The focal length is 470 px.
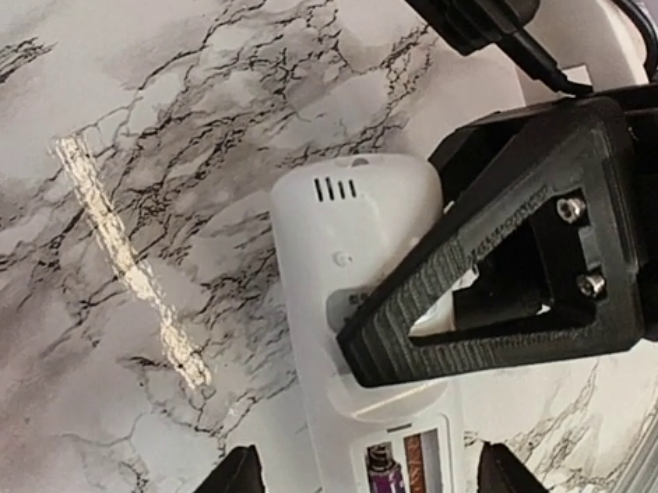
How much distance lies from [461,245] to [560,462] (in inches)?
8.46

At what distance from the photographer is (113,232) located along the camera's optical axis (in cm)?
16.9

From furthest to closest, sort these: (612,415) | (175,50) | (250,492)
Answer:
1. (612,415)
2. (175,50)
3. (250,492)

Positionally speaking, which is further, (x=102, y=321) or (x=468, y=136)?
(x=102, y=321)

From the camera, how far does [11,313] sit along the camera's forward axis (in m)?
0.15

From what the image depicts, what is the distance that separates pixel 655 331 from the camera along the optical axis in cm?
10.6

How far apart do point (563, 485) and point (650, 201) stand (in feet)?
0.71

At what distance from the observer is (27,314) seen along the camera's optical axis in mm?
151

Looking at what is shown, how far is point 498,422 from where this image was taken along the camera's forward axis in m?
0.22

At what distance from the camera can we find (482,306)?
0.14 m

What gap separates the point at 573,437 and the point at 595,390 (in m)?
0.04

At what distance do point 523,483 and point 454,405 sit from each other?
5.1 cm

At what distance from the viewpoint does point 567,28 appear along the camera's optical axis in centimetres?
11.2

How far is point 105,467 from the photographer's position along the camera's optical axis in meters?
0.15

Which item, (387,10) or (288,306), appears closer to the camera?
(288,306)

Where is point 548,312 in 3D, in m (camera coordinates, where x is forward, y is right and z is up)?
(0.117, 0.059, -0.018)

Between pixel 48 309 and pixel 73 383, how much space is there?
29mm

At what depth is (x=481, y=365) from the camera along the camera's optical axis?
0.11 meters

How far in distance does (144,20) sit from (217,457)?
0.19 metres

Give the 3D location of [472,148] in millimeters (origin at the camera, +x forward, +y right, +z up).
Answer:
(138, 44, 30)

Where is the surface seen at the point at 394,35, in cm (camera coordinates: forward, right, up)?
(23.7, 3.5, 11.5)

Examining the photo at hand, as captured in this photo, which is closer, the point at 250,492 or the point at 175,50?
the point at 250,492

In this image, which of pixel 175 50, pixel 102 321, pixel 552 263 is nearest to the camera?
pixel 552 263
